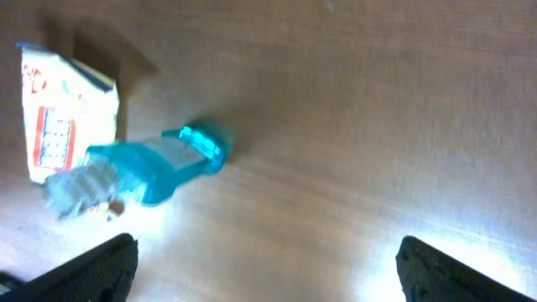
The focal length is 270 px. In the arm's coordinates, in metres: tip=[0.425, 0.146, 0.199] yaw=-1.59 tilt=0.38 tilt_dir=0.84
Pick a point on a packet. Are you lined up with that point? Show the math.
Packet: pixel (70, 93)
Where the gripper would land: (323, 149)
Gap right in the image: about -0.298 m
Gap up in the image: about 0.058 m
Image right, in the arm's axes = (cos(yaw), sin(yaw)) = (cos(-1.59), sin(-1.59)) = (-0.019, -1.000)
Image up, in the arm's axes = (-sin(yaw), cos(yaw)) = (1.000, -0.019)
Move = gap right * image right + gap up * image up = -0.298 * (-0.019, -1.000) + 0.058 * (1.000, -0.019) = (0.064, 0.297) m
Target = tip + move = (0.425, 0.146) + (0.064, 0.297) = (0.489, 0.443) m
Distance to move = sqrt(0.064^2 + 0.297^2) = 0.304 m
Lined up (within 0.02 m)? 0.304 >= 0.02, so no
